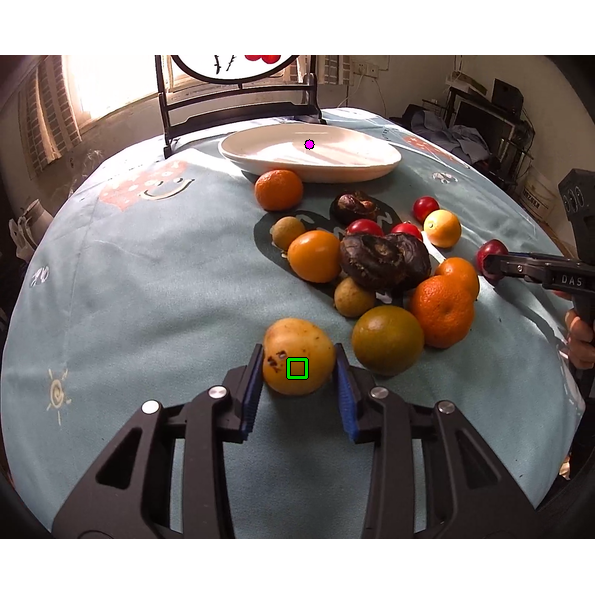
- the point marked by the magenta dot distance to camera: 32.9cm
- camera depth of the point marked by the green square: 9.3cm
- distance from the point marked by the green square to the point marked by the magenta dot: 36.6cm
